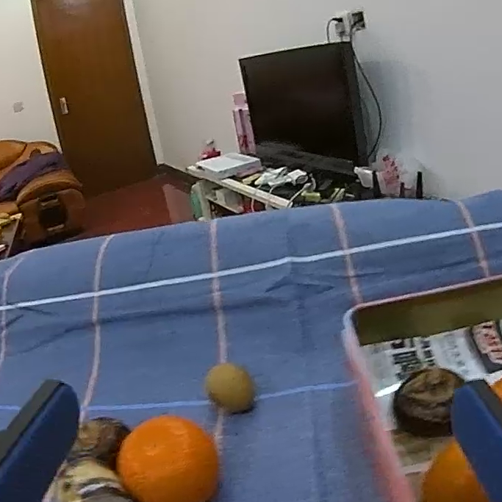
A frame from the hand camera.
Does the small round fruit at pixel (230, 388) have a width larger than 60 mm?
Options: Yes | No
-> No
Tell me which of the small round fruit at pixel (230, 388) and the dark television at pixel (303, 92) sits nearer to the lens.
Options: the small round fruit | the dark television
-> the small round fruit
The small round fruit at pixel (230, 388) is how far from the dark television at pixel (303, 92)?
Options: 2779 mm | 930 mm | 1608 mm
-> 1608 mm
